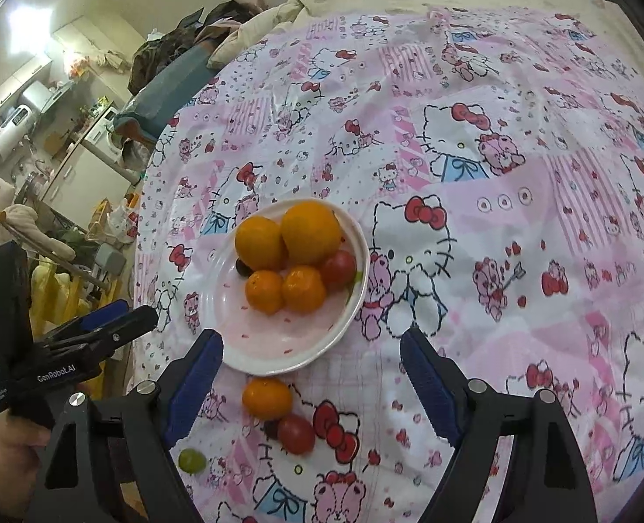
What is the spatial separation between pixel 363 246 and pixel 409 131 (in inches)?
6.79

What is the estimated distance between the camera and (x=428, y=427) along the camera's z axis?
0.16 meters

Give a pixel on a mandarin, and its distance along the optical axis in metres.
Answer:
[267, 399], 0.201 metres

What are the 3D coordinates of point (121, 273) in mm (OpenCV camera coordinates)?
(-1401, 81, 1506)

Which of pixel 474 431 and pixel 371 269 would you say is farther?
pixel 371 269

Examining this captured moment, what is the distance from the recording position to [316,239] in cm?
24.1

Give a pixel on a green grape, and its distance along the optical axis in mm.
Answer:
(192, 460), 200 mm

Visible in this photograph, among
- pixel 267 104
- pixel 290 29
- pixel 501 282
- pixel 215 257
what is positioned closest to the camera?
pixel 501 282

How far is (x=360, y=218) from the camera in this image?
0.27 m

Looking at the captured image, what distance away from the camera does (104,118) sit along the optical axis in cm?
171.5

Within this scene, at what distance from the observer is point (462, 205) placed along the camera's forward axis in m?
0.22

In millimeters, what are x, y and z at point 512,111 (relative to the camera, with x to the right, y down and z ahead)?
(231, -179, 224)

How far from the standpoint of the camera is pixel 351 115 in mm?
332

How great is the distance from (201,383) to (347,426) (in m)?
0.15

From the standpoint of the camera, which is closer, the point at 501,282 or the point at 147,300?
the point at 501,282

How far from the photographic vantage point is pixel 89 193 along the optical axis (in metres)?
1.67

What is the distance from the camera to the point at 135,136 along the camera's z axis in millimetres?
425

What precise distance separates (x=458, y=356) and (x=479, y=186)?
159 millimetres

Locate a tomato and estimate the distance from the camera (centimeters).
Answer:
[296,433], 18.6 centimeters

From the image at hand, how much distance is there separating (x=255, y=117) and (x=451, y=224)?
16.27 inches
